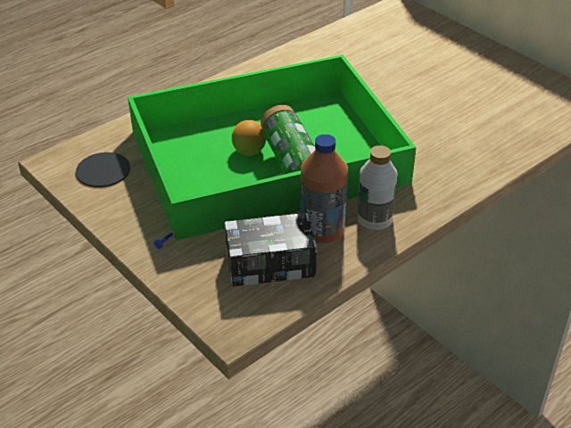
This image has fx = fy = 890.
Prompt: Tell me which of the jar at <286, 137> and point <37, 236> is more distant from the lens.
Response: As for the jar at <286, 137> and point <37, 236>, the farther away is point <37, 236>.

Prompt: the coaster at <103, 169> further than 3 m from cam
Answer yes or no.
Response: no

Prompt: Quick one: the bottle at <376, 190> nearer the lens than point <326, 90>? Answer yes or no.
Response: yes

Prompt: which is nearer, the box at <270, 249> or point <219, 144>
Response: In this photo, of the box at <270, 249> and point <219, 144>, the one closer to the camera is the box at <270, 249>.

Prompt: What depth would a depth sensor at the camera report for point <320, 168>, in m?
Response: The distance between the camera and point <320, 168> comes out to 1.28 m.

Prompt: In the actual world, the jar at <286, 137> is how far from point <78, 165>, in m?
Response: Measured point to point, the jar at <286, 137> and point <78, 165> are 0.36 m apart.

